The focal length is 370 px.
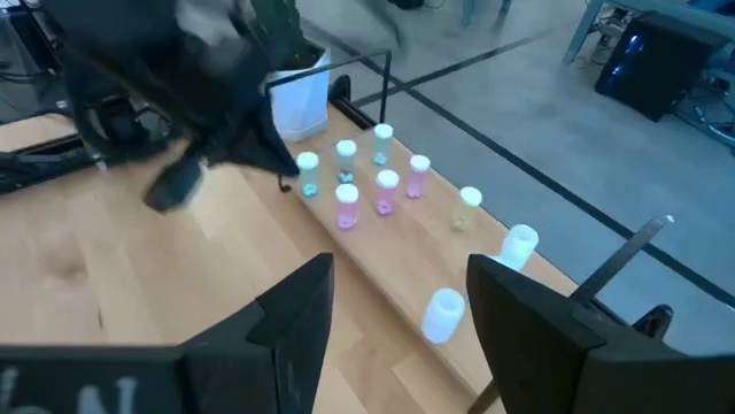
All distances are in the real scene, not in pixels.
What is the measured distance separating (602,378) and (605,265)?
0.307 metres

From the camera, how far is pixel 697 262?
63.67 inches

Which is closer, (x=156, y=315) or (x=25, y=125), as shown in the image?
(x=156, y=315)

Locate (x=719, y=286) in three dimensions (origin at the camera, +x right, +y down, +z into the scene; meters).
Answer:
(1.479, 0.360, 1.539)

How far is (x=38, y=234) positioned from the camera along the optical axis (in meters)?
0.507

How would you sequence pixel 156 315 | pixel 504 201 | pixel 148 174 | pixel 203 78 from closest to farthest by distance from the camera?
pixel 203 78
pixel 156 315
pixel 148 174
pixel 504 201

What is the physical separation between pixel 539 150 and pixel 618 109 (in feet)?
2.821

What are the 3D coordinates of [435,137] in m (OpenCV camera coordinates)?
(0.397, -0.362, 2.127)

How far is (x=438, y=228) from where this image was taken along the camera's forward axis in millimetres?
499

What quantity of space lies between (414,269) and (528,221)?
1451 millimetres

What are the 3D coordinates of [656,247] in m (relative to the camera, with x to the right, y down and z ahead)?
(1.313, 0.212, 1.664)

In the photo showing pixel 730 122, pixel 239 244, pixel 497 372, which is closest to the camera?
pixel 497 372

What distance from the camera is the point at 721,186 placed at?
78.02 inches

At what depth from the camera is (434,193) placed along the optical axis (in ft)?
1.780

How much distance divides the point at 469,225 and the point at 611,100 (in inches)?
105.74

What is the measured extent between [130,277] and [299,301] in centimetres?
49.9

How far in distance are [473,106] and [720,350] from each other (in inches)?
65.60

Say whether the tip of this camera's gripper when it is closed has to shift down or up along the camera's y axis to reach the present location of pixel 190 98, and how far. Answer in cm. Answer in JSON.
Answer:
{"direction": "up", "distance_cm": 9.4}

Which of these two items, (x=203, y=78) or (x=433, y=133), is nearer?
(x=203, y=78)

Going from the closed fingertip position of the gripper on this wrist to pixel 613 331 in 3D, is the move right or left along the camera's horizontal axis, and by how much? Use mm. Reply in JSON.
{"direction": "right", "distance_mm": 31}

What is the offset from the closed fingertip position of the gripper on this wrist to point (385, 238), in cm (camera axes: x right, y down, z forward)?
(1.4, 3.0, 37.3)

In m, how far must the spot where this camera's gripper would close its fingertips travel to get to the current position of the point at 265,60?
0.222

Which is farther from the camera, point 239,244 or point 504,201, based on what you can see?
point 504,201

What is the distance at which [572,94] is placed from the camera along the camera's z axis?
2.570 metres

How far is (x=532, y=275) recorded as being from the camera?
0.448m

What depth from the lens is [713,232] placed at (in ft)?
5.731

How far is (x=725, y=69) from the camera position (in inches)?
96.64
